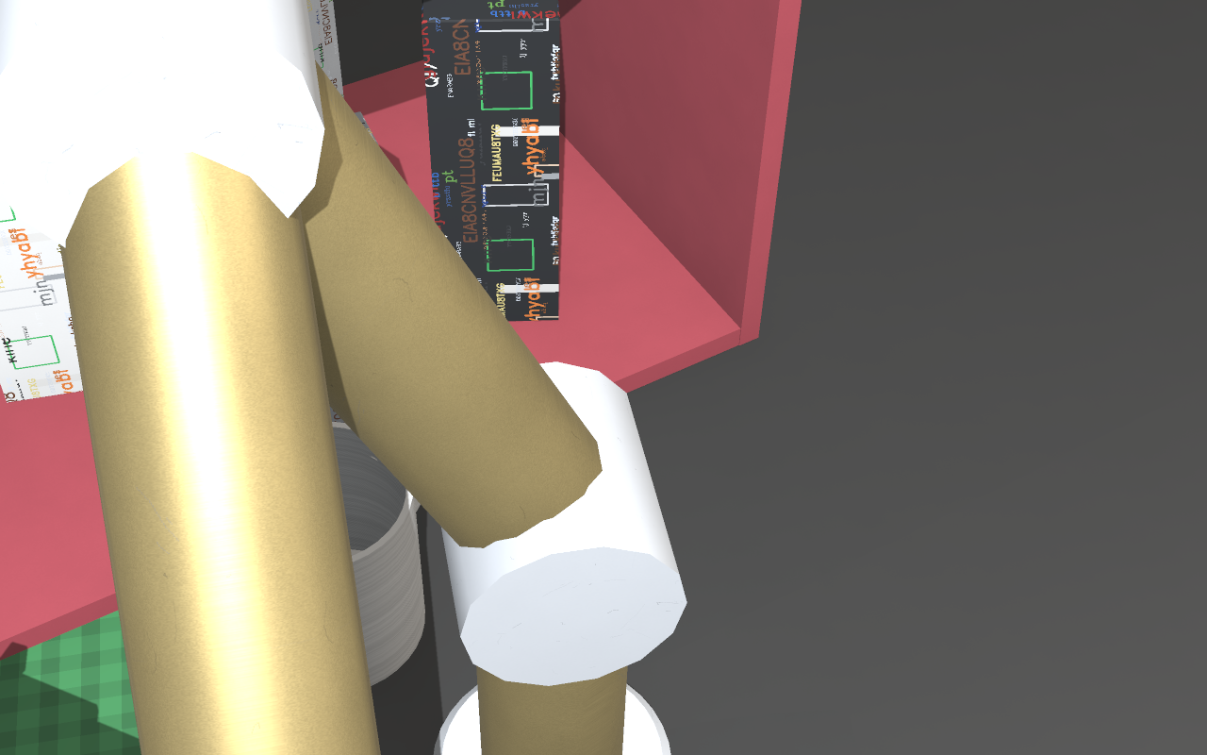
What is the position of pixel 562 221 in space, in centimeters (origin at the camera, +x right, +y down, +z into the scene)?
(-2.3, -8.9, 94.5)

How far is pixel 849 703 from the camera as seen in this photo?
0.745m

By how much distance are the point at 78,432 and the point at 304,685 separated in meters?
0.474

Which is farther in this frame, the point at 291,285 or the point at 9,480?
the point at 9,480

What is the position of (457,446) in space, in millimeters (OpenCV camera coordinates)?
(-43, 20, 490)

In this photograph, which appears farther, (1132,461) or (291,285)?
(1132,461)

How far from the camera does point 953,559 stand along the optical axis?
0.803 meters

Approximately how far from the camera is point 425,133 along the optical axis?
99.7cm

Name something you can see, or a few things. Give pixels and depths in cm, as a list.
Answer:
- box (497, 143): 80.0 cm

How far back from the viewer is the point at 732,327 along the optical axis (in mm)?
889

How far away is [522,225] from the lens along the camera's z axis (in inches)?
33.01

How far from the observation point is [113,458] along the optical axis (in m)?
0.391

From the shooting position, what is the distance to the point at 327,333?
447mm

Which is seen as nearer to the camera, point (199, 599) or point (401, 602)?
point (199, 599)

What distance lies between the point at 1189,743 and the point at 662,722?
234mm

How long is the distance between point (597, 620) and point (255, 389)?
0.635 ft

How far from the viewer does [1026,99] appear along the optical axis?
1.057 meters
